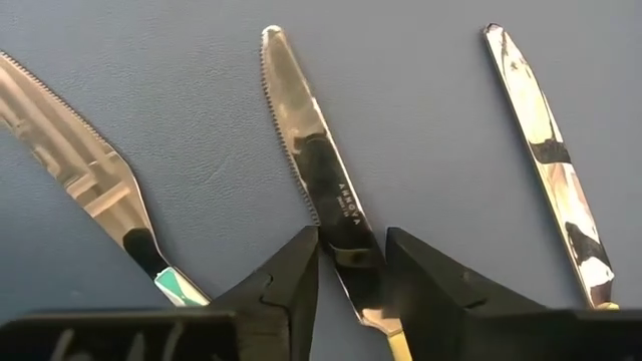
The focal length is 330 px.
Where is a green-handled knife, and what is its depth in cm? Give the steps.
Pixel: (78, 158)
Endpoints: (77, 203), (123, 159)
Size in the image = sqrt((123 - 77)**2 + (203 - 159)**2) = 64 px
Real size ~ 1.8 cm
Distance from the camera = focal length * real size / size in the image = 330 * 1.8 / 64 = 9.3 cm
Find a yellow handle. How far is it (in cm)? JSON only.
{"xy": [397, 342], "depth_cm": 10.2}
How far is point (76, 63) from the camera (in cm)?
9.1
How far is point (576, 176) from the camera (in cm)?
10.6
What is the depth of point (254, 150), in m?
0.097
